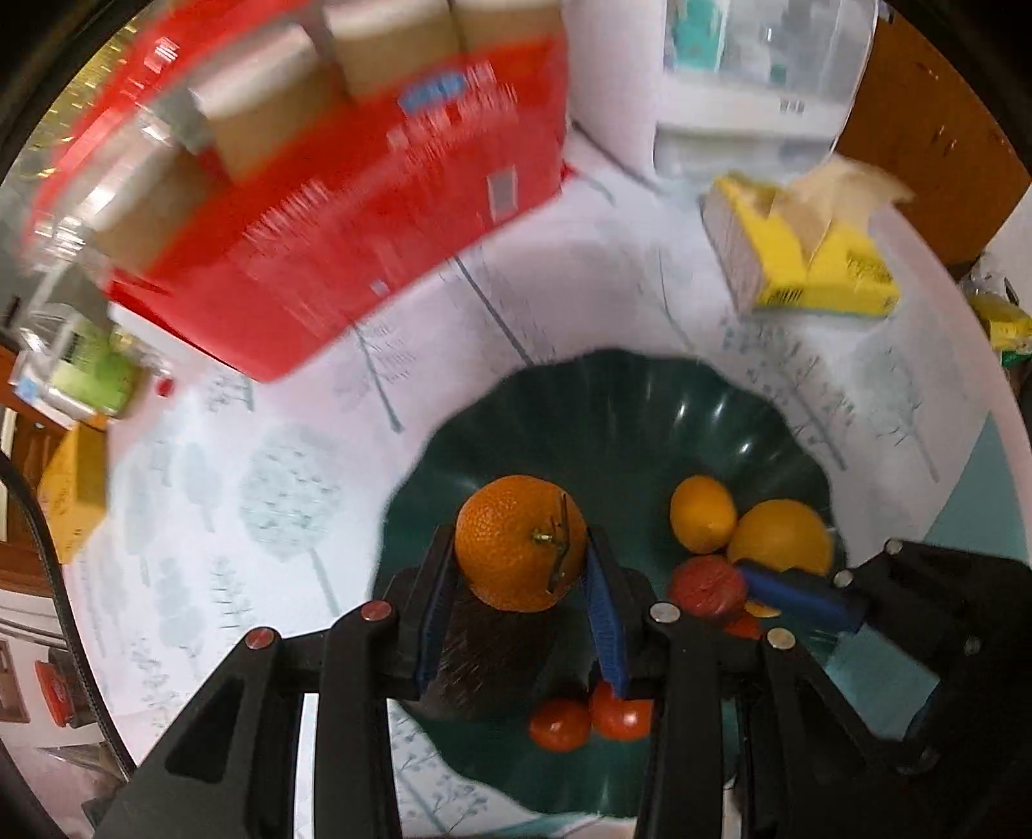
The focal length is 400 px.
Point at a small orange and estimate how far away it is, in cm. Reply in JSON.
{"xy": [704, 514], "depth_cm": 15.7}
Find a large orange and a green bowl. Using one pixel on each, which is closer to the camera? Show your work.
Large orange: pixel (510, 537), depth ≈ 10.1 cm
Green bowl: pixel (614, 426), depth ≈ 19.7 cm
Comparison: 10.1 < 19.7
Closer: large orange
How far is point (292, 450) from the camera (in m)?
0.226
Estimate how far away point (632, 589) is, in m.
0.089
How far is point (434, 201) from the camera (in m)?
0.193
